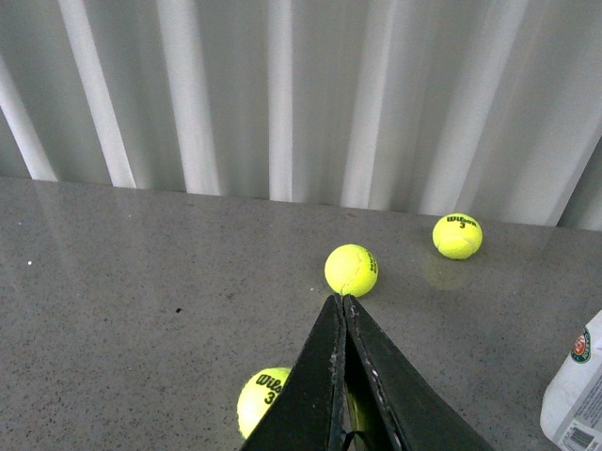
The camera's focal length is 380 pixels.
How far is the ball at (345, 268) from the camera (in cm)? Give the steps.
Actual span ≈ 6.7 cm
Edges: (324, 265), (378, 274)
Span in the image = sqrt((378 - 324)^2 + (274 - 265)^2) = 55 px
Distance = focal length * actual span / span in the image = 380 * 6.7 / 55 = 46.3 cm
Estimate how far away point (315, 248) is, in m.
0.57
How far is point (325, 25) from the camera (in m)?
0.53
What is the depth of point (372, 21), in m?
0.51
